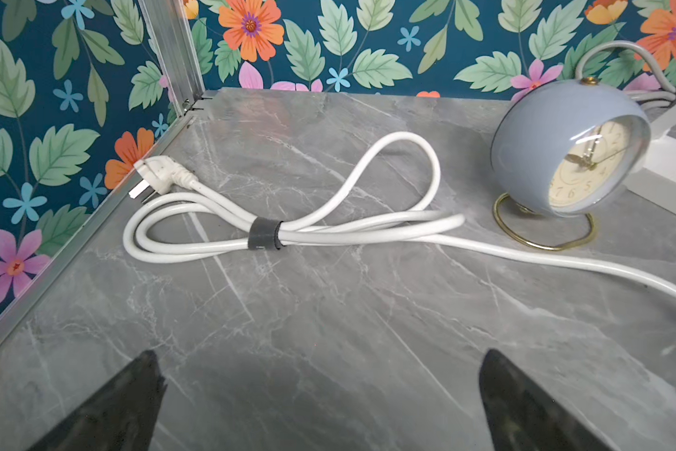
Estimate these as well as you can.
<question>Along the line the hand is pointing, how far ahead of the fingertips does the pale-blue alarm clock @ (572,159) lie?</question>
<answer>approx. 12.6 cm</answer>
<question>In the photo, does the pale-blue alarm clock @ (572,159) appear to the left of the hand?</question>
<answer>no</answer>
